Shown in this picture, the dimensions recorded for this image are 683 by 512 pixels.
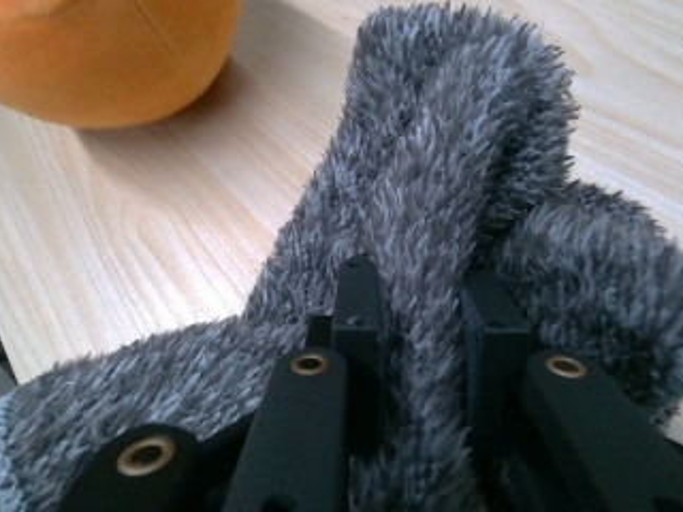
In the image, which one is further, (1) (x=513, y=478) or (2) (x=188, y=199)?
(2) (x=188, y=199)

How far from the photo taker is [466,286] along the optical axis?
8.0cm

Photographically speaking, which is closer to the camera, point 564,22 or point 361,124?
point 361,124

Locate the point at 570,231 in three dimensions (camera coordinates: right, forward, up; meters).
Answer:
(0.040, 0.079, 0.004)

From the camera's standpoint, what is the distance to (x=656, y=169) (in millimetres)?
148

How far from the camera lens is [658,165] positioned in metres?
0.149

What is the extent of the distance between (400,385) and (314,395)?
0.019m

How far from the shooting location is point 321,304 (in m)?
0.095

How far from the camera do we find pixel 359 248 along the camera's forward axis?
0.093 metres

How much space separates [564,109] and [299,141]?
0.426 feet

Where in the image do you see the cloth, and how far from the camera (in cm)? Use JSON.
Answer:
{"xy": [447, 161], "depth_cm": 7.8}

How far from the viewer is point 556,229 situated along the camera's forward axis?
8.0cm

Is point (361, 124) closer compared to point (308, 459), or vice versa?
point (308, 459)

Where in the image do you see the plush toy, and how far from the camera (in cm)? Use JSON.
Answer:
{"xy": [82, 54], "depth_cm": 16.1}

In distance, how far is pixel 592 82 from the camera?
0.171m

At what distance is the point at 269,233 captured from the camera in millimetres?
178

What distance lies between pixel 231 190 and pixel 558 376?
0.513 feet

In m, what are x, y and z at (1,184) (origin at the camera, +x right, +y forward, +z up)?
(-0.167, 0.236, 0.035)

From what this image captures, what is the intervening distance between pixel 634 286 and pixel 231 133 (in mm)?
178
